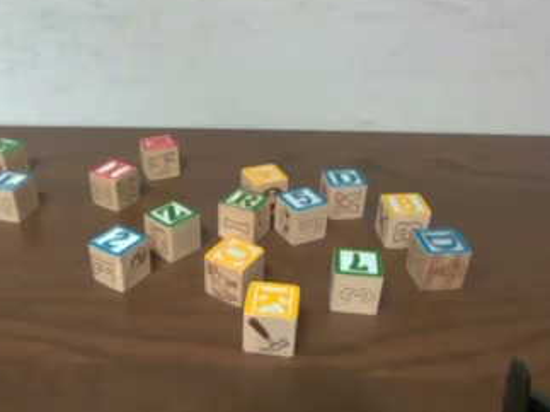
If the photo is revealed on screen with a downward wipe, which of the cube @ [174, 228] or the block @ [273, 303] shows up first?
the cube
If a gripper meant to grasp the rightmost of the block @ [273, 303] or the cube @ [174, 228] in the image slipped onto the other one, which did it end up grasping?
the cube
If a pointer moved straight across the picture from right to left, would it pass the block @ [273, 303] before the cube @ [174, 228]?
yes
